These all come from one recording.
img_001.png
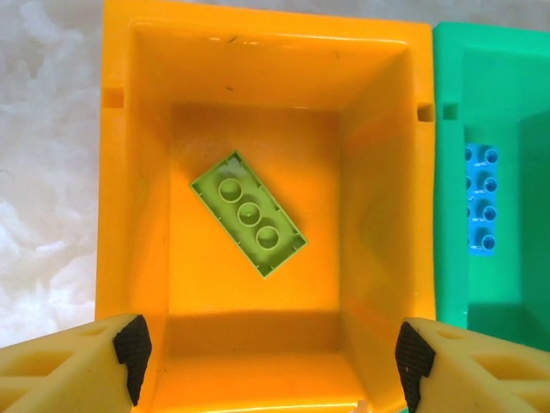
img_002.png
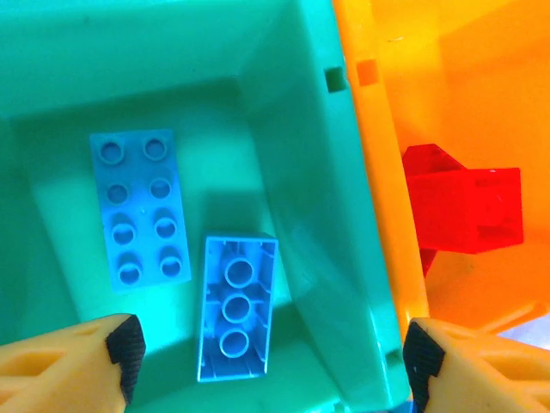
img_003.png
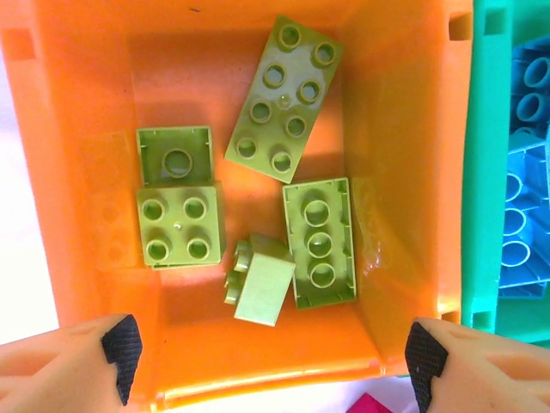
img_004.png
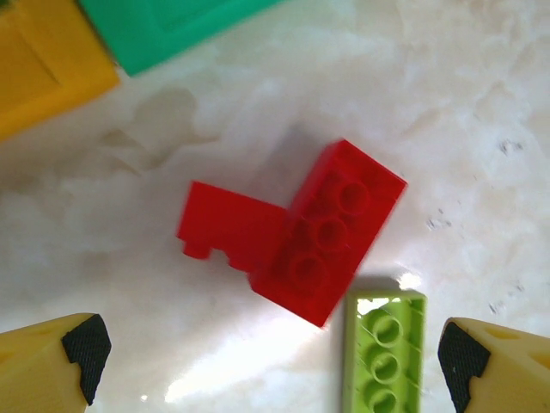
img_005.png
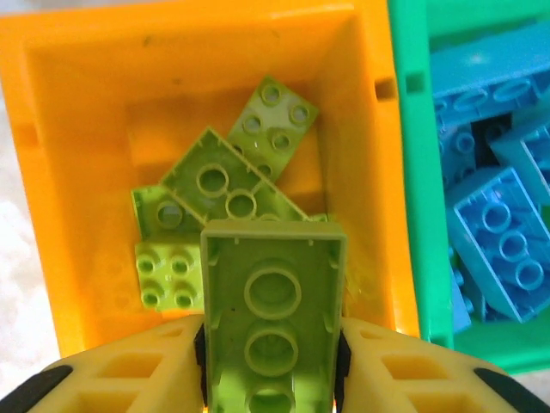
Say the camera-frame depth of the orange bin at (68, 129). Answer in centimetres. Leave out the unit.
11.4
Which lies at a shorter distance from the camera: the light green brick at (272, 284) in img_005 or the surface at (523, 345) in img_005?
light green brick at (272, 284) in img_005
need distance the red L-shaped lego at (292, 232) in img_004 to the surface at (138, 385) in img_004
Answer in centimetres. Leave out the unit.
8.9
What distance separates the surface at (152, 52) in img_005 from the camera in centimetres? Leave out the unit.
11.5
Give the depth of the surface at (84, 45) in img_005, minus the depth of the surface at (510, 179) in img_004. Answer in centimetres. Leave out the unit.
-6.0
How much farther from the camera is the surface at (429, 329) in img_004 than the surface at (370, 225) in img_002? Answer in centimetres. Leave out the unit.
5.6
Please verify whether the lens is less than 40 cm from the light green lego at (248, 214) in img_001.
yes
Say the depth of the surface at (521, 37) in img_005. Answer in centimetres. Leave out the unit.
12.7
